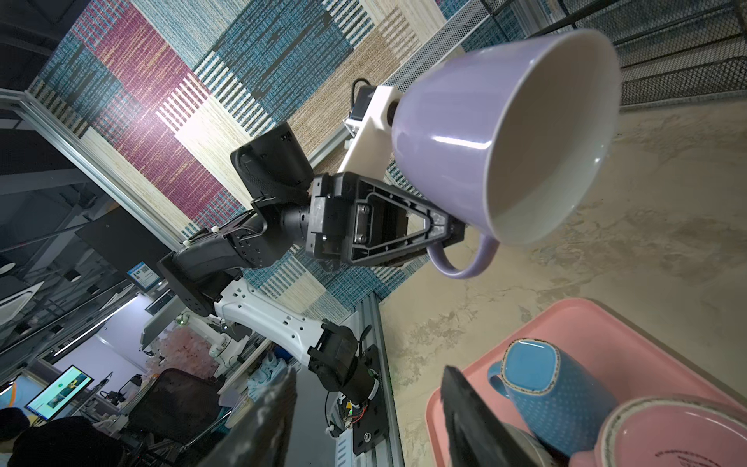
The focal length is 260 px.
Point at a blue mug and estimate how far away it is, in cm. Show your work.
Location: (564, 404)
Opposite edges: (526, 424), (581, 365)
Size in pixels = √((581 − 526)² + (424 − 365)²) = 81 px
Real size ≈ 6.9 cm
Distance from the camera = focal length × real size / size in pixels = 260 × 6.9 / 81 = 22.1 cm
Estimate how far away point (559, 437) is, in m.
0.223
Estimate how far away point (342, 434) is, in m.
0.482
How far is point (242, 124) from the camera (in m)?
0.660
